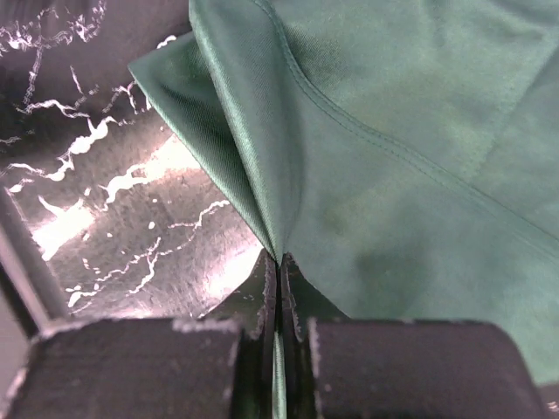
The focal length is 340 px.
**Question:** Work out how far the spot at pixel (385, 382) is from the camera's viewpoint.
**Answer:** 29 mm

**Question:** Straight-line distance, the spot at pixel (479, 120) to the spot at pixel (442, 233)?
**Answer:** 57 mm

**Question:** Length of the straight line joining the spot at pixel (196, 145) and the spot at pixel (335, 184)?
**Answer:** 74 mm

